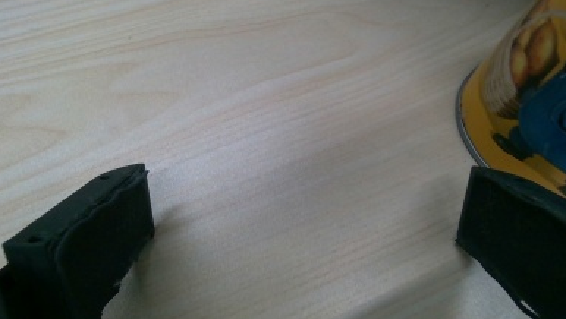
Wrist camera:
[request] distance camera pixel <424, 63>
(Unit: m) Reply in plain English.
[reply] 0.128 m.
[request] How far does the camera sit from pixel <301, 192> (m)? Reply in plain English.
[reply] Its depth is about 0.102 m.
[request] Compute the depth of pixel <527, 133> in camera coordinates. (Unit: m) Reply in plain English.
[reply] 0.089 m from the camera.
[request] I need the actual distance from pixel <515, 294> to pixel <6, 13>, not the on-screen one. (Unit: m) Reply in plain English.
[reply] Best guess: 0.205 m.
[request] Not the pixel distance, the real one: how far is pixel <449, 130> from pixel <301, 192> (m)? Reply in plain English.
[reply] My estimate is 0.059 m.
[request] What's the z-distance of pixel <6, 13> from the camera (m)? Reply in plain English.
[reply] I'd estimate 0.135 m.
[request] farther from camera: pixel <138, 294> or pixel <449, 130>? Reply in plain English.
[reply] Pixel <449, 130>.
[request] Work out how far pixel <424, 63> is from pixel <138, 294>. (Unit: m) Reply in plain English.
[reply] 0.130 m
